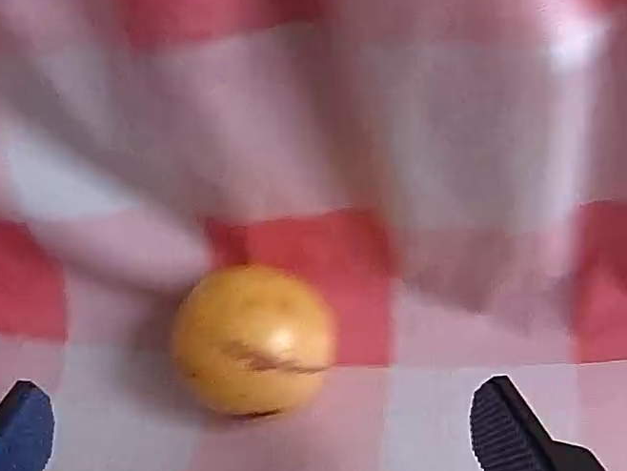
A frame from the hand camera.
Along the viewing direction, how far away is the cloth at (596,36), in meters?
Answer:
0.101m
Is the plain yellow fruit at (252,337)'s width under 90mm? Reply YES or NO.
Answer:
YES
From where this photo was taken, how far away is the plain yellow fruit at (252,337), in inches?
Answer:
5.7in
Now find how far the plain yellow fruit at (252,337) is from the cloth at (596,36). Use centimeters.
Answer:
10.6cm
